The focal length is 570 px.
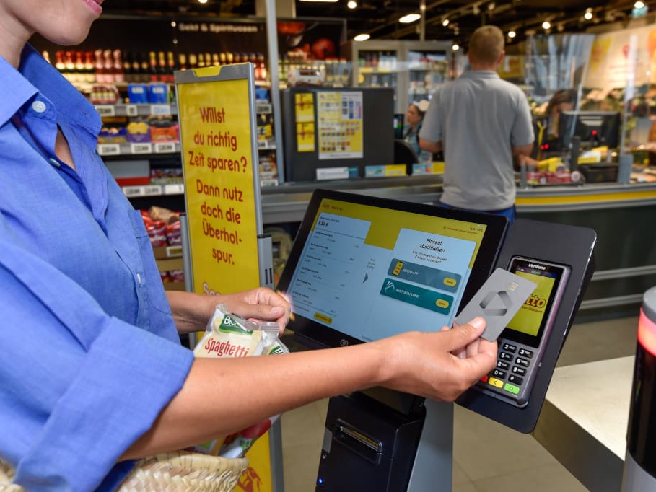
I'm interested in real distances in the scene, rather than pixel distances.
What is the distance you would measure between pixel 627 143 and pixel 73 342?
5296mm

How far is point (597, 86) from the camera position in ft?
23.8

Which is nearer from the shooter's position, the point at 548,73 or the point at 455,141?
the point at 455,141

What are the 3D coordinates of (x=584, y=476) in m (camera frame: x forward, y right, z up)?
(1.12, 0.51, -0.46)

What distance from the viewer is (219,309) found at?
923mm

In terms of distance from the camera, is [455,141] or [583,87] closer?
[455,141]

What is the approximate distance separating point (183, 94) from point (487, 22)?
14401mm

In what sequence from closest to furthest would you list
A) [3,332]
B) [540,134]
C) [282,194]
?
[3,332], [282,194], [540,134]

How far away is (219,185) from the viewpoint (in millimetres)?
1862

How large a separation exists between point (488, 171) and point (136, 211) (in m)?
2.70

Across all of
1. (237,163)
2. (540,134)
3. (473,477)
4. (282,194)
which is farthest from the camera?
(540,134)

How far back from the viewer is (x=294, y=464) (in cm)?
259

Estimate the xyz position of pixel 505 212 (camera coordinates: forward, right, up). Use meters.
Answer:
(3.47, 1.09, 0.21)

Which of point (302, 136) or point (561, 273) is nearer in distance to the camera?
point (561, 273)

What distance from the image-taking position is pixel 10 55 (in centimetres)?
73

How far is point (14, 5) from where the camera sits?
67 cm

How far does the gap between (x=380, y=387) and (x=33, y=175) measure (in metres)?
0.75

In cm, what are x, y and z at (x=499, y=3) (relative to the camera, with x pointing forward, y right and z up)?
(1127, 344, 484)

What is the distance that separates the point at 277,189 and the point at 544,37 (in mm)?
3209

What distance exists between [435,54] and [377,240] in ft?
21.1

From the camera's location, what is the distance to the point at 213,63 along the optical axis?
5.83 metres

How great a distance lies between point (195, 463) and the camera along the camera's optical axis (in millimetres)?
678

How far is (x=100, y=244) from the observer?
0.68 meters
